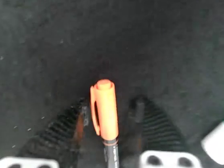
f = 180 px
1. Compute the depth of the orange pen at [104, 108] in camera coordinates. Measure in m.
About 0.114 m.
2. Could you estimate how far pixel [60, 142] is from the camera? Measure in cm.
About 9.1 cm.
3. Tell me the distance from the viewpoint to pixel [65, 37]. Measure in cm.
About 10.3 cm.
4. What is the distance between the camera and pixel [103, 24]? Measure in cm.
About 10.0 cm.
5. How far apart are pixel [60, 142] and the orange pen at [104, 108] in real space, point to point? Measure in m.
About 0.034 m.
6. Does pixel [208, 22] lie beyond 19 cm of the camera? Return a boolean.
False
